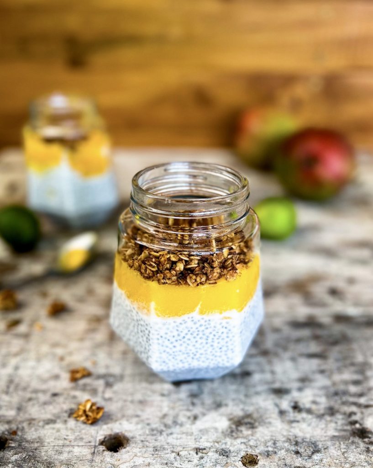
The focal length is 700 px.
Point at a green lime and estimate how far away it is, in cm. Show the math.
Position in the image: (276, 217)
Edges: (273, 196), (280, 238)
Size in pixels = sqrt((280 - 273)^2 + (238 - 196)^2) = 43 px
Physical size: about 3.4 cm
Depth = focal length * physical size / size in pixels = 700 * 3.4 / 43 = 55.3 cm
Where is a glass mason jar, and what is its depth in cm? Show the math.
Position in the image: (189, 271)
Edges: (187, 379), (189, 162)
Size in pixels = sqrt((189 - 187)^2 + (379 - 162)^2) = 217 px
Physical size: about 11.9 cm
Depth = focal length * physical size / size in pixels = 700 * 11.9 / 217 = 38.4 cm
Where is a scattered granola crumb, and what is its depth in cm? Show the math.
Position in the image: (88, 412)
Edges: (72, 414), (103, 410)
Size in pixels = sqrt((103 - 72)^2 + (414 - 410)^2) = 31 px
Physical size: about 1.8 cm
Depth = focal length * physical size / size in pixels = 700 * 1.8 / 31 = 40.6 cm
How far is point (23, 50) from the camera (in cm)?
76.3
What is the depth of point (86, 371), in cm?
41.9
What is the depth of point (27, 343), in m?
0.444
